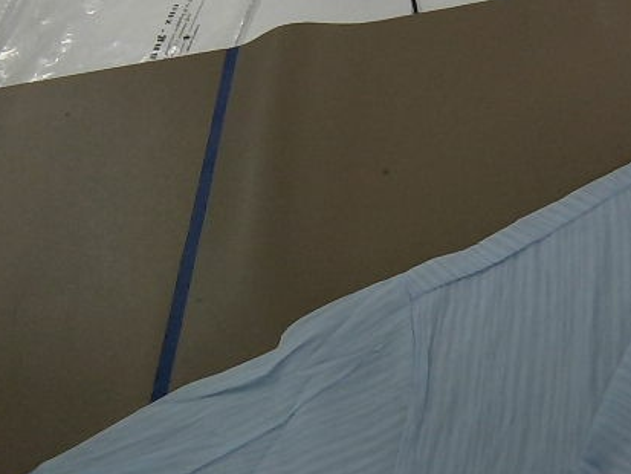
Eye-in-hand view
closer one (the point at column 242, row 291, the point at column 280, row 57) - The point at column 242, row 291
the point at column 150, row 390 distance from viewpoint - 0.394m
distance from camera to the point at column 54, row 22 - 0.762m
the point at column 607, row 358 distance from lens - 0.314m
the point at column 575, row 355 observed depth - 0.319m
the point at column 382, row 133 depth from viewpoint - 0.413m
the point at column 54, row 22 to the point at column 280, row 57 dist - 0.407m
